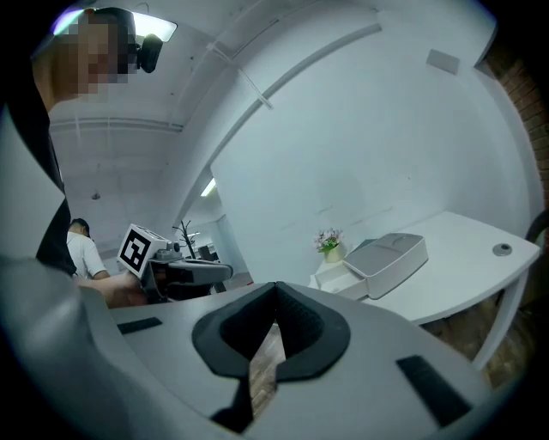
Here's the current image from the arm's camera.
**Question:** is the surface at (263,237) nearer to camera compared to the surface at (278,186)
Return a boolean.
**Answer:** false

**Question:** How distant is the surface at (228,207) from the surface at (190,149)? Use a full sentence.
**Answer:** The surface at (228,207) lies at a distance from the surface at (190,149) of about 1280 mm.

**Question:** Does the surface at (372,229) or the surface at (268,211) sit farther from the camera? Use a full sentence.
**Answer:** Checking the surface at (372,229) against the surface at (268,211), the farther from the camera turns out to be the surface at (268,211).

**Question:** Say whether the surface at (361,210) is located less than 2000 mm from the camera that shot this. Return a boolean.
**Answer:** true

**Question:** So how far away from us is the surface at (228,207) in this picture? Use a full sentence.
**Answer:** The surface at (228,207) appears at a camera distance of 1414 mm.

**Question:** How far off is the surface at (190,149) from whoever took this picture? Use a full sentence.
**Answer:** From the lens, the surface at (190,149) is about 1685 mm away.

